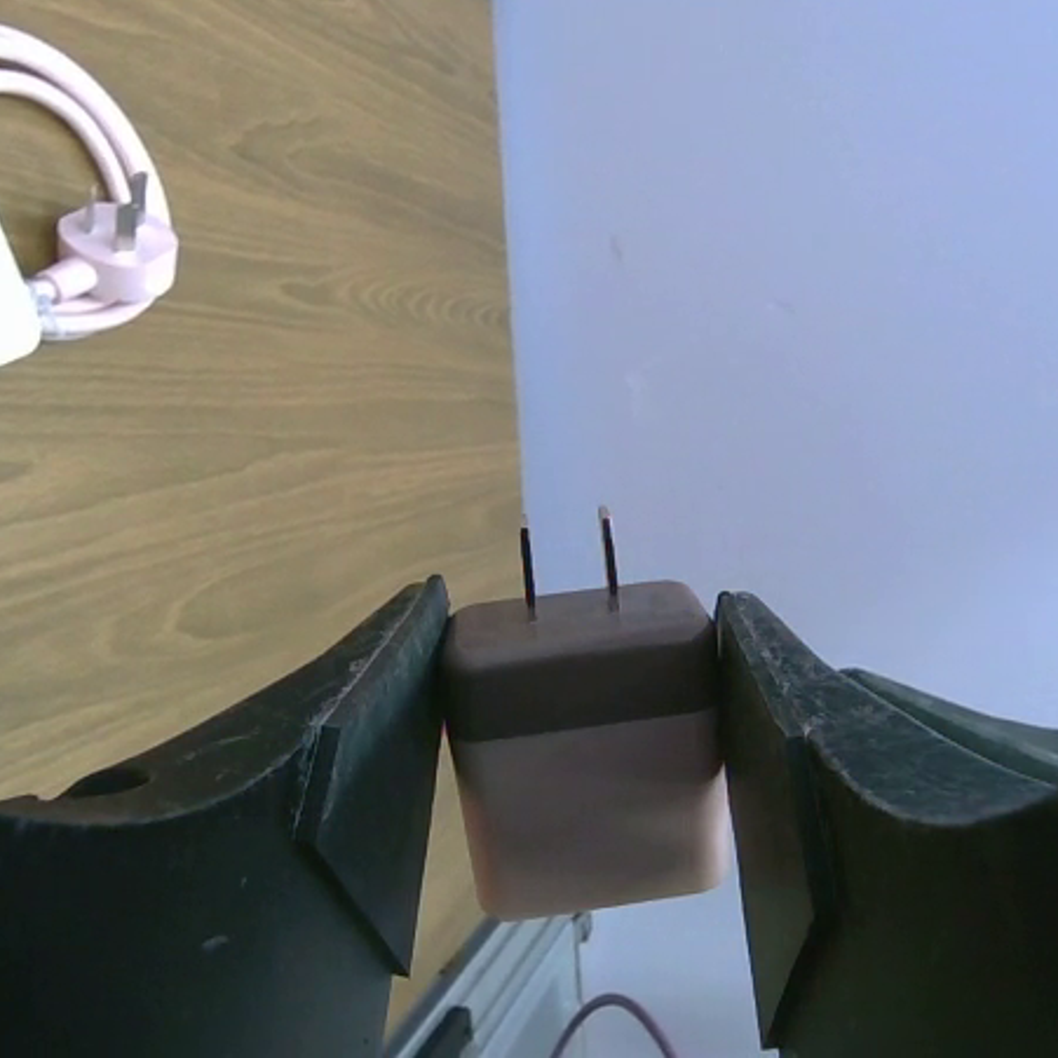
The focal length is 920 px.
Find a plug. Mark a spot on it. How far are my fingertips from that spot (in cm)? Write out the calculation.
Where the fingertips would meet: pixel (585, 608), depth ≈ 14.9 cm
Plug: pixel (580, 812), depth ≈ 13.5 cm
Forward = object depth − fingertip depth = 13.5 − 14.9 = -1.4 cm
Right of the fingertips ≈ 0.0 cm
Down from the fingertips ≈ 2.9 cm
Distance = √(forward² + right² + down²) = √((-1.4)² + 0.0² + 2.9²) = 3.2 cm
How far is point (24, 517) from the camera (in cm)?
30.0
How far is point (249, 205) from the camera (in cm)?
41.3
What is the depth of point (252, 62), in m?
0.416
